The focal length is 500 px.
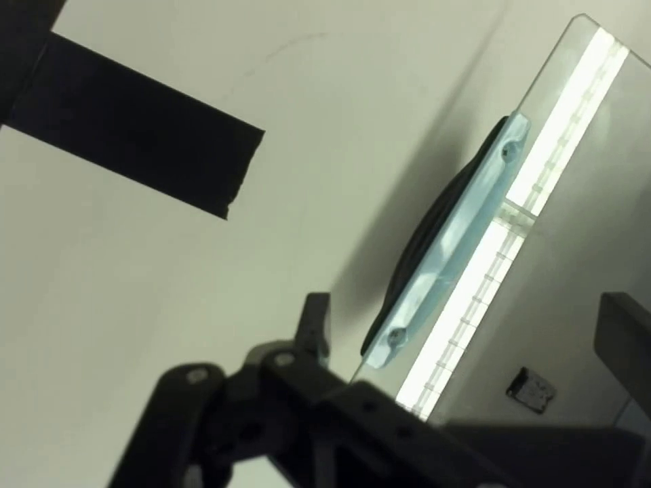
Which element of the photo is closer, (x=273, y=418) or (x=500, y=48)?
(x=273, y=418)

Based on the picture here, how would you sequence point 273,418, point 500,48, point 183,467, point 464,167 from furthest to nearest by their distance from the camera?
point 500,48, point 464,167, point 273,418, point 183,467

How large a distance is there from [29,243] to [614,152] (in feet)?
1.036

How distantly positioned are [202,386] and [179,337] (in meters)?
0.169

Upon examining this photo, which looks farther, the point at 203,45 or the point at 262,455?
the point at 203,45

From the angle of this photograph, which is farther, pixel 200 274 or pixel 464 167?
pixel 200 274

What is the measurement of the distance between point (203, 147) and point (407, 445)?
0.690ft

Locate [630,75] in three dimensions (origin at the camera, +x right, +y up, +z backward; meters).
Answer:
(0.174, 0.096, -0.270)

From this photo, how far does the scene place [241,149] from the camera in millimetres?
261

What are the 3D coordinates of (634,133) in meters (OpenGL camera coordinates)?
(0.178, 0.064, -0.273)

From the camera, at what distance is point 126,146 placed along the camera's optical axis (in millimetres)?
257

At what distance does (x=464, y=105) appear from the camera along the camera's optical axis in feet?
0.873

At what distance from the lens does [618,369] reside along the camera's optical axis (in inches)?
5.47

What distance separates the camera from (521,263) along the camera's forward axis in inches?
10.81

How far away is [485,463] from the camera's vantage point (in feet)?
0.244

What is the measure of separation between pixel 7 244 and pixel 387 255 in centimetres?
19.0

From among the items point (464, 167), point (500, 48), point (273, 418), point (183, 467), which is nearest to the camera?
point (183, 467)

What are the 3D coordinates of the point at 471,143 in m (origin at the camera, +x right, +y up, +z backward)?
(0.080, 0.055, -0.268)

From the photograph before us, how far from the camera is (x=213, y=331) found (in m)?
0.268

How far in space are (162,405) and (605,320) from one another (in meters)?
0.128

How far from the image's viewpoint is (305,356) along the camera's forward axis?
118mm

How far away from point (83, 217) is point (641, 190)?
30.5cm

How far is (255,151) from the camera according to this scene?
261 mm
